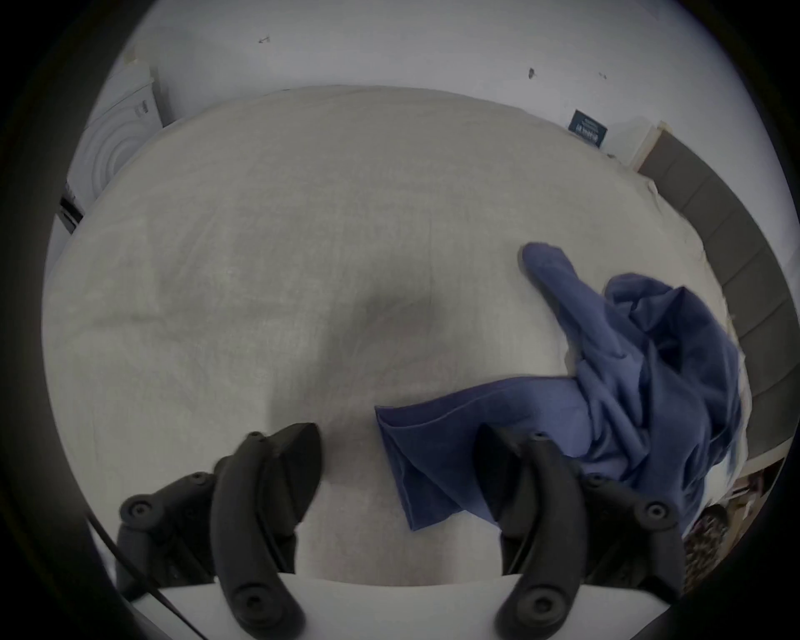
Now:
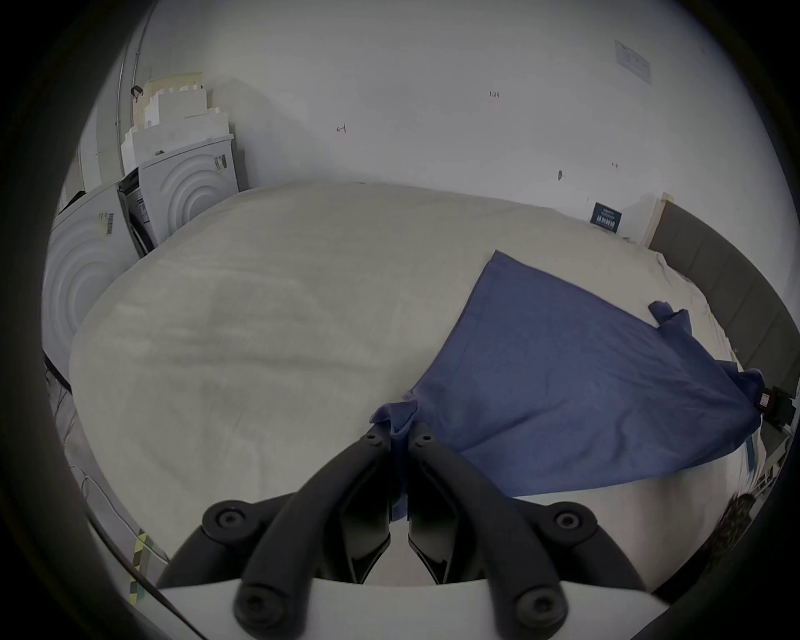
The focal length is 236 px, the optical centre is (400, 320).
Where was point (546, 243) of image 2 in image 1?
[488, 128]
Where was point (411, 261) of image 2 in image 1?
[257, 156]
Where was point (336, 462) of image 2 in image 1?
on the gripper
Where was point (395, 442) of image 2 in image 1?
on the gripper
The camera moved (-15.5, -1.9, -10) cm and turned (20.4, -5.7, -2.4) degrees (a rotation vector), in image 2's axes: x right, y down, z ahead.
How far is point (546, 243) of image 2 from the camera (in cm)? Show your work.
Same point in image 1: (488, 128)
Lens distortion: too large to triangulate
Depth by eye ≈ 49.1 cm
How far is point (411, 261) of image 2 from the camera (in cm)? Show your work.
Same point in image 1: (257, 156)
Lens distortion: too large to triangulate
Depth by eye ≈ 37.1 cm
